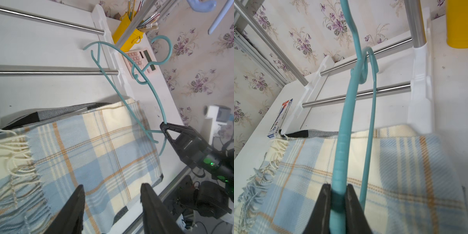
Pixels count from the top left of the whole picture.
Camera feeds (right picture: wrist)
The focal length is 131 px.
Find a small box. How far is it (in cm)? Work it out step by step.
Pixel: (279, 118)
Edges: (270, 138), (289, 99)
Size in the image = √((289 − 270)² + (138 − 99)²) = 43 px
Actual size ≈ 18.5 cm
Depth = focal length × actual size / size in the image = 131 × 18.5 / 43 = 56.4 cm
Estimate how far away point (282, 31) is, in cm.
63.1
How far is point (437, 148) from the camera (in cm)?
14.8
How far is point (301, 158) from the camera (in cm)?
30.4
